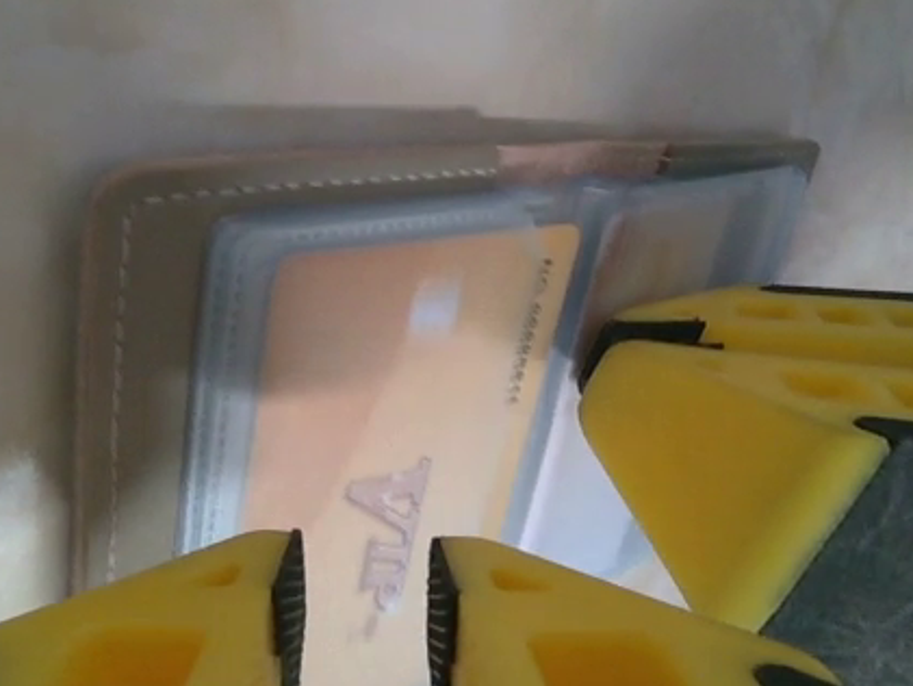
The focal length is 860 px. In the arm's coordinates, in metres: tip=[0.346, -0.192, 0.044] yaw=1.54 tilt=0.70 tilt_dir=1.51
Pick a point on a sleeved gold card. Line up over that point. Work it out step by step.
Sleeved gold card: pixel (378, 387)
Going straight down, the gripper lands at: (265, 479)
Error right in the picture: about 0.018 m
Error up in the picture: about 0.007 m
Picture right, in the arm's axes = (cos(yaw), sin(yaw)) = (cos(1.54), sin(1.54)) = (0.031, 1.000)
Picture up, in the arm's axes = (-sin(yaw), cos(yaw)) = (-1.000, 0.031)
Move = error right * picture right + error up * picture up = 0.018 * (0.031, 1.000) + 0.007 * (-1.000, 0.031) = (-0.006, 0.018) m
Goal = tip + move = (0.346, -0.192) + (-0.006, 0.018) = (0.340, -0.174) m
Length of the move = sqrt((-0.006)^2 + 0.018^2) = 0.019 m
Lined up to begin with (within 0.02 m)? 0.019 < 0.02, so yes
